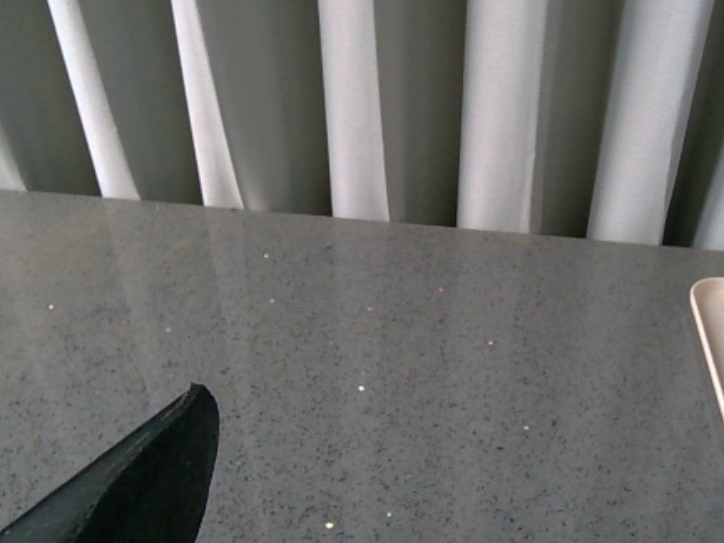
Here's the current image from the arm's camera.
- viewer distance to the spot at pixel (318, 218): 27.1 in
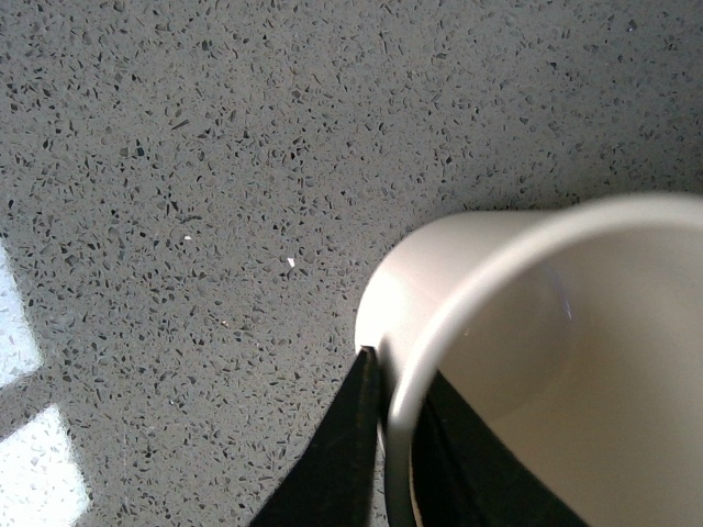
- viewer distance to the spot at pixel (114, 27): 5.4 in
